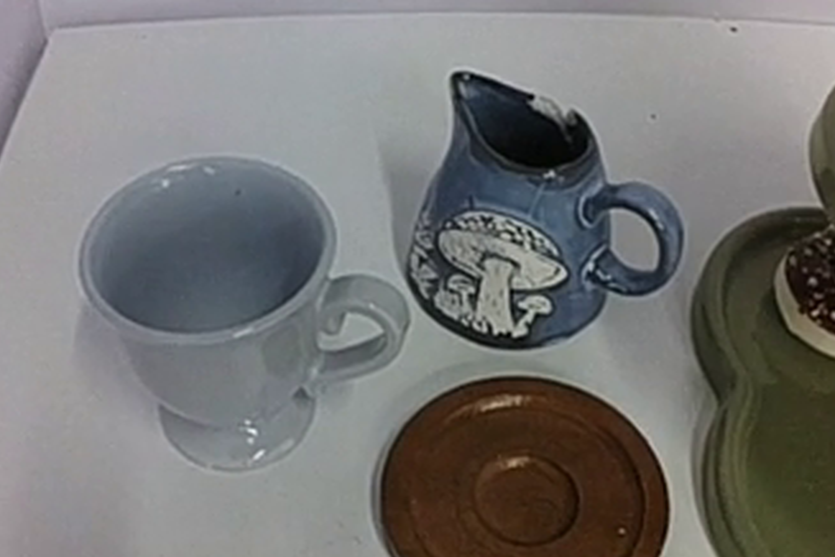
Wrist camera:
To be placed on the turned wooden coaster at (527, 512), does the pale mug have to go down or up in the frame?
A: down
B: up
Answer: A
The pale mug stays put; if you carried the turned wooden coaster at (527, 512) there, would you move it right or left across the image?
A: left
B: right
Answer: A
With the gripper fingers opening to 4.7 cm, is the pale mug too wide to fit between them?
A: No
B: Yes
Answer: B
